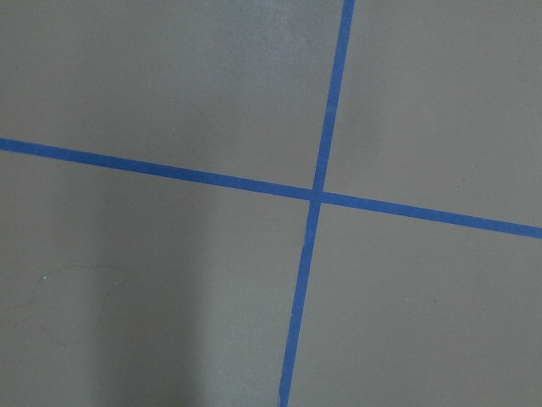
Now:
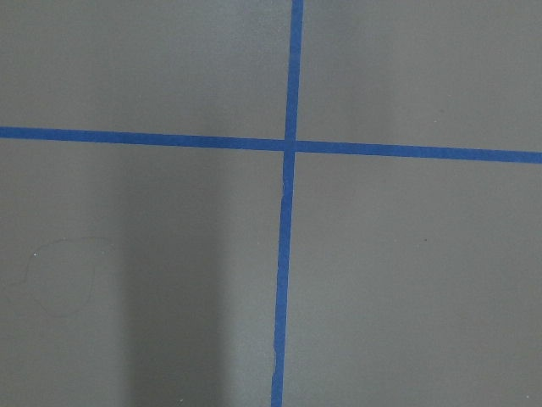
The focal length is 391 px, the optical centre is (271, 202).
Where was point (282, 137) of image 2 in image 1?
[310, 187]
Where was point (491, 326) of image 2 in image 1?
[487, 389]
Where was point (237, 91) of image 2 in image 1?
[271, 136]
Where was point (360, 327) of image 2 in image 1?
[364, 380]
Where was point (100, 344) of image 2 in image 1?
[102, 376]
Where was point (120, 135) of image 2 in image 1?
[149, 166]
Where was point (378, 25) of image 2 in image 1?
[414, 90]
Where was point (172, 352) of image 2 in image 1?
[175, 390]
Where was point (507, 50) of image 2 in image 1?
[529, 129]
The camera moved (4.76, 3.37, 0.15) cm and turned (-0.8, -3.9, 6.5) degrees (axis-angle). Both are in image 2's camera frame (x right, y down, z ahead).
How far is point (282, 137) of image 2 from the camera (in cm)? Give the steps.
In image 1: (310, 187)
Lens distortion: small
With the camera's turn undone = (310, 187) rotated by (0.8, 3.9, -6.5) degrees = (335, 175)
Shift in x = 335 - 282 = 53 px
Pixels from centre = 335 - 271 = 64 px
Depth = (focal length * move right - pixels from centre * move ahead) / shift = (391 * 4.76 - 64 * 0.15) / 53 = (1861.16 - 9.6) / 53 = 1851.56 / 53 = 34.9 cm
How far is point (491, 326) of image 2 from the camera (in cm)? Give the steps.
In image 1: (487, 389)
Lens distortion: small
With the camera's turn undone = (487, 389) rotated by (0.8, 3.9, -6.5) degrees = (542, 362)
Shift in x = 542 - 491 = 51 px
Pixels from centre = 542 - 271 = 271 px
Depth = (focal length * move right - pixels from centre * move ahead) / shift = (391 * 4.76 - 271 * 0.15) / 51 = (1861.16 - 40.65) / 51 = 1820.51 / 51 = 35.7 cm
